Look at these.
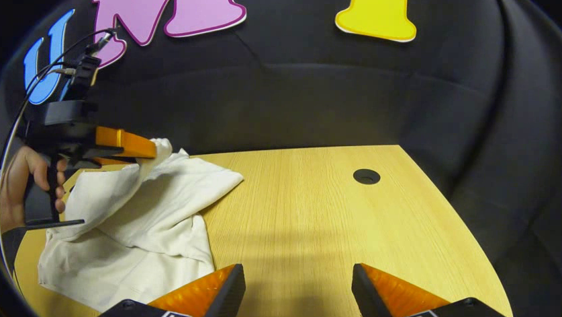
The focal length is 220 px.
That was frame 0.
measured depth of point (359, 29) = 12.2 inches.
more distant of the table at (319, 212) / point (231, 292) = The table at (319, 212).
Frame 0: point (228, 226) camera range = 12.7 inches.
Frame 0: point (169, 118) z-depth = 17.9 inches.
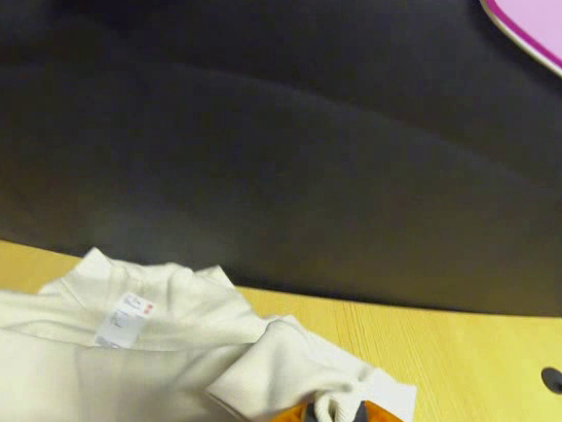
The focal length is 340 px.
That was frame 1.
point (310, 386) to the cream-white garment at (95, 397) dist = 7.2 inches.
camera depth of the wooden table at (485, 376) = 10.4 inches.
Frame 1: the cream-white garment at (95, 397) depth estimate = 7.3 inches.
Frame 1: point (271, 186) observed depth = 8.9 inches.
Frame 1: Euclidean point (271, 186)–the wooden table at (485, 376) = 12.5 inches.
